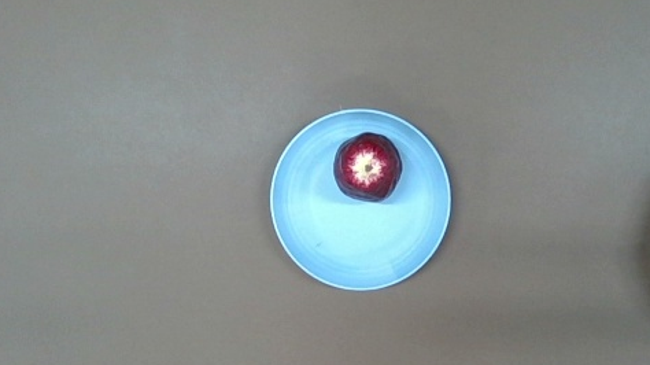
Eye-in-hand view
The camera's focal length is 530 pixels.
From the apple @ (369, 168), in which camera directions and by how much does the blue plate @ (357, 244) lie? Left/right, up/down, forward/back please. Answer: Left 1.3 centimetres; down 7.3 centimetres; forward 9.3 centimetres
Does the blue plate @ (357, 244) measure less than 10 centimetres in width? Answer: No
